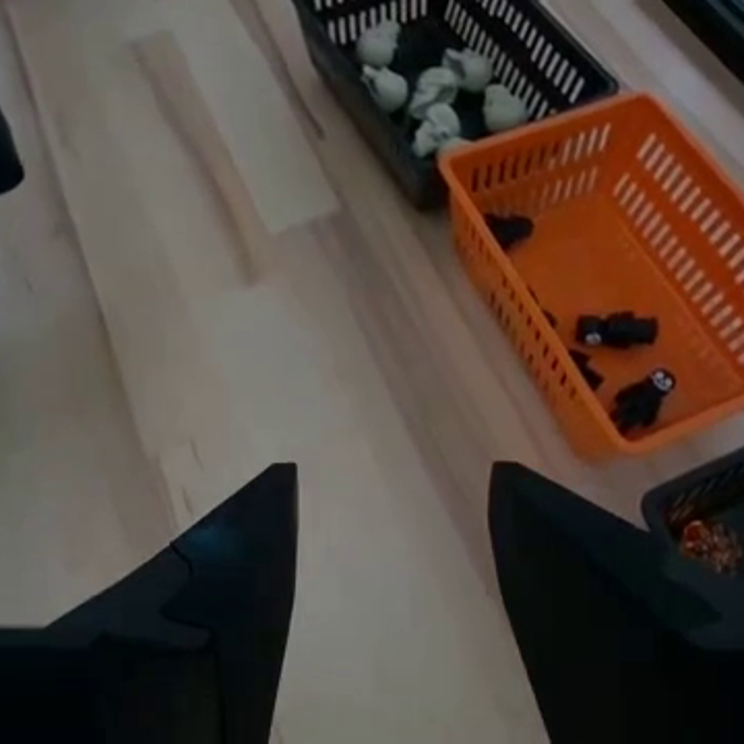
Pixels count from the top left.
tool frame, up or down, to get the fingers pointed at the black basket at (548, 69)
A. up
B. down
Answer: A.
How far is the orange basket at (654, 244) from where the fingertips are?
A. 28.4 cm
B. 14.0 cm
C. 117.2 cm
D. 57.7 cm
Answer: A.
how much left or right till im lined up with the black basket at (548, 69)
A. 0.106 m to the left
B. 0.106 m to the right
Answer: B.
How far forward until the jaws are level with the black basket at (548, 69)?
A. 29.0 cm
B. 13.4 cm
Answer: A.
